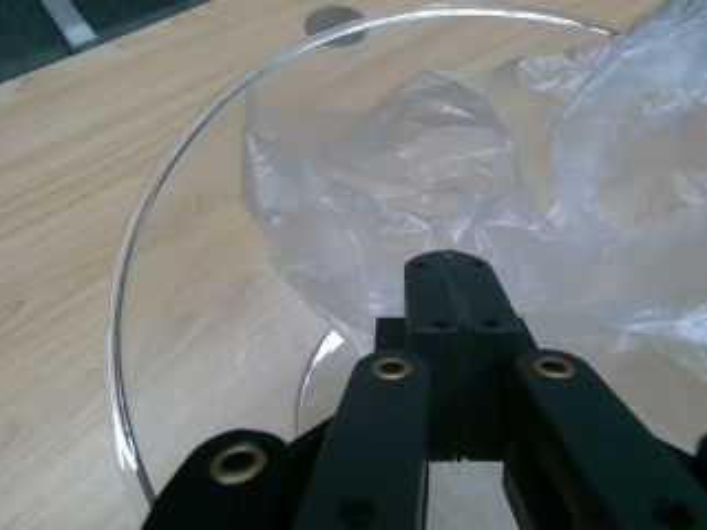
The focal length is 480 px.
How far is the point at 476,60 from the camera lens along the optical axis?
0.36m

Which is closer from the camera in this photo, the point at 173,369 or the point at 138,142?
the point at 173,369

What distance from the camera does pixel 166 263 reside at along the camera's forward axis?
28.2 cm

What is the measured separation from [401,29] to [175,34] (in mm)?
174

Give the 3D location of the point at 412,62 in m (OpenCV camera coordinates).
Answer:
(0.045, -0.153, 0.360)

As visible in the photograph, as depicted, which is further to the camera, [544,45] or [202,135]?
[544,45]

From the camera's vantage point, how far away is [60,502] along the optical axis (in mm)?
225

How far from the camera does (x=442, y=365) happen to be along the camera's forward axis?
0.262ft

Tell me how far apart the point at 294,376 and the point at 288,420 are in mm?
22

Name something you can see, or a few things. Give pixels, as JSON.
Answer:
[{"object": "bag", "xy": [646, 188]}]

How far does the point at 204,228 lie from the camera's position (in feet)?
0.96

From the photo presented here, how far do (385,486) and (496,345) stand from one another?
3.6 cm

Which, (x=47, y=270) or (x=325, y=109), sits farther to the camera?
(x=325, y=109)

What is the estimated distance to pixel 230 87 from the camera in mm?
300

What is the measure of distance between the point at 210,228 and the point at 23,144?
146 millimetres

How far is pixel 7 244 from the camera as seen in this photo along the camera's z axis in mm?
292

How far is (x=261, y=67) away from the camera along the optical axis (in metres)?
0.35

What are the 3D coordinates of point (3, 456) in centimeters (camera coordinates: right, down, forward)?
(-16.1, 8.8, 23.5)
